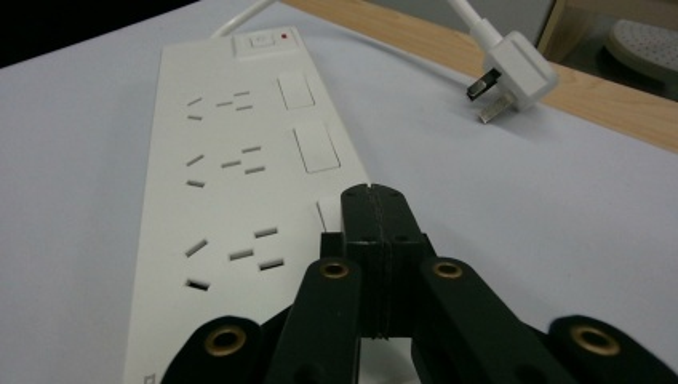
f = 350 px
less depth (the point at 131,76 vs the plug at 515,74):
plug at 515,74
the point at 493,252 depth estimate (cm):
13.8
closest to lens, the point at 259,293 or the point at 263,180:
point at 259,293
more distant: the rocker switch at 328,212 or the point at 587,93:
point at 587,93
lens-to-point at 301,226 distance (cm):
11.8
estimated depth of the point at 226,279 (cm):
10.6
